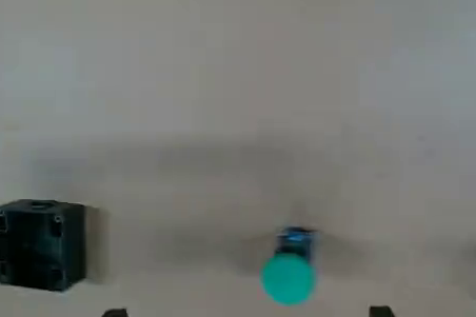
Operator: In standard image coordinates, is the x value of the black block @ (40, 241) greater than half the image width?
(A) yes
(B) no
Robot: B
Operator: Camera's view: is leftward or rightward the way to push the green button @ (289, 276) so it ends up touching the black block @ (40, 241)?
(A) leftward
(B) rightward
Robot: A
